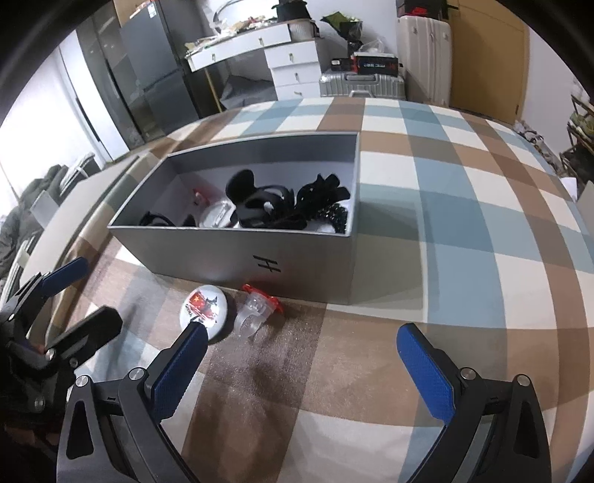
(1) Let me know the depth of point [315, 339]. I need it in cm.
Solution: around 12.8cm
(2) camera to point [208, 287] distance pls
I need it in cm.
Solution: around 15.2cm
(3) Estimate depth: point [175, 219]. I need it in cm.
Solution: around 20.3cm
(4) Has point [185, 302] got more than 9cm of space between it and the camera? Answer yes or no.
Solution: yes
